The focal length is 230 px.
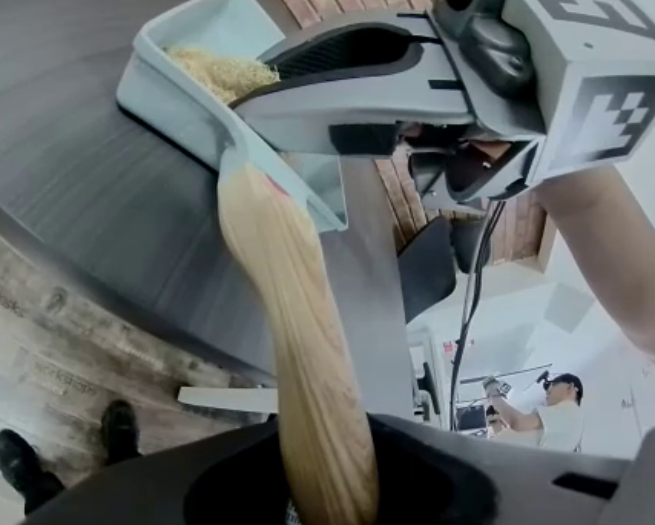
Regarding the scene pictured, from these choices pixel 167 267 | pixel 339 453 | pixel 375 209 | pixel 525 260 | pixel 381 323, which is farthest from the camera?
pixel 525 260

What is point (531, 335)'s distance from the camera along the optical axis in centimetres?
122.0

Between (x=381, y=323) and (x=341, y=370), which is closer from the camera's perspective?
(x=341, y=370)

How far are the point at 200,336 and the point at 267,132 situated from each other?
9.1cm

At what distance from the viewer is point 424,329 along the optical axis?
3.806 feet

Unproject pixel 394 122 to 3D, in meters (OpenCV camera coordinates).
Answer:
(0.026, -0.056, 0.085)

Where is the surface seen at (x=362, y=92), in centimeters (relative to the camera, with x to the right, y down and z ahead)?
(1.3, -6.5, 8.1)

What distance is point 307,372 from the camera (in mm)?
69

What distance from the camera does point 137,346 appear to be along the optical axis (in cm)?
62.4

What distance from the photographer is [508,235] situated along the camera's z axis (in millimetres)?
955

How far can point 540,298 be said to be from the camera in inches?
38.48

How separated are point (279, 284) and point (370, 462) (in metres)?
0.070

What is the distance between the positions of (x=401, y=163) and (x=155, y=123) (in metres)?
0.833

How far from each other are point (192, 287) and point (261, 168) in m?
0.064

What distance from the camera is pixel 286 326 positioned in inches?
3.00

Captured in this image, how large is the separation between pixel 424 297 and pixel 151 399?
117.9 centimetres

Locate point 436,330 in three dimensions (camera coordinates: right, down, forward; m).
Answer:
(0.606, 0.364, 1.169)

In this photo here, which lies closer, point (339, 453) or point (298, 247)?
point (339, 453)

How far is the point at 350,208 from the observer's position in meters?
0.339

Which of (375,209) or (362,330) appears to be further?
(375,209)

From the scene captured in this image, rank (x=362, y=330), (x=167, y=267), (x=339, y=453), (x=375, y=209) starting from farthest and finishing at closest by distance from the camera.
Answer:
1. (x=375, y=209)
2. (x=362, y=330)
3. (x=167, y=267)
4. (x=339, y=453)

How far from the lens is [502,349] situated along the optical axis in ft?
4.409

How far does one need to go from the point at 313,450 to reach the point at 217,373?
3.315ft
